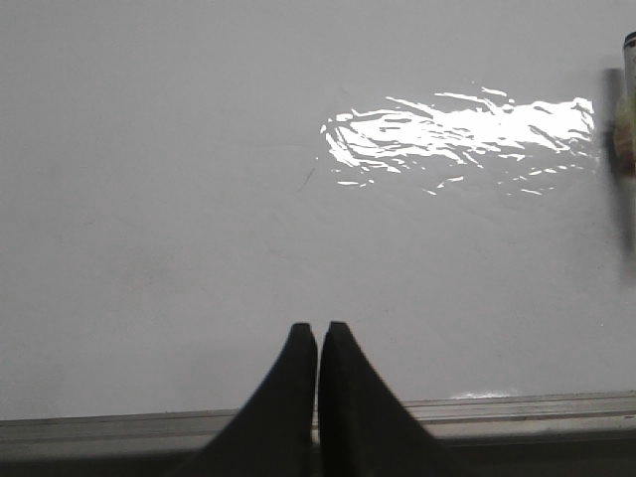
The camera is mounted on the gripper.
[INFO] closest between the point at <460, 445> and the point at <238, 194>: the point at <460, 445>
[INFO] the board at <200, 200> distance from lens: 283 millimeters
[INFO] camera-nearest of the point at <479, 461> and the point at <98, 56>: the point at <479, 461>
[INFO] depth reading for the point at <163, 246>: 274 millimeters
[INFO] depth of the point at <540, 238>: 278 millimeters
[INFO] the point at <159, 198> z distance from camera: 283 millimeters
